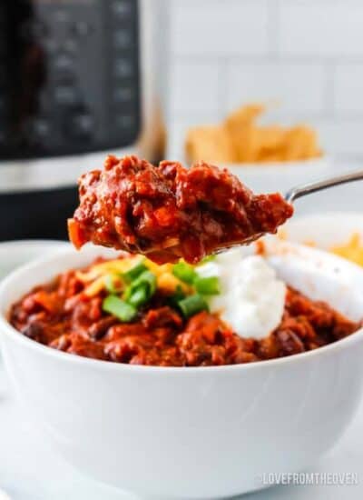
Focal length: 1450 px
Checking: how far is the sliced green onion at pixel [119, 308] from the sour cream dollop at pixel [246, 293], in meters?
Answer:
approx. 0.046 meters
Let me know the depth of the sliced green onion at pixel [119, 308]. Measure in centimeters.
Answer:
approx. 51.8 centimeters
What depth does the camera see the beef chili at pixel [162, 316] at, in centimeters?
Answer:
approx. 51.2 centimeters
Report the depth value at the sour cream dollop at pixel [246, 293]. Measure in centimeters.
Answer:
approx. 52.0 centimeters
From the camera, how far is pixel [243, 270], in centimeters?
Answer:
approx. 53.2 centimeters
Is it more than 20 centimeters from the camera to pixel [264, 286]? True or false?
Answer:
true
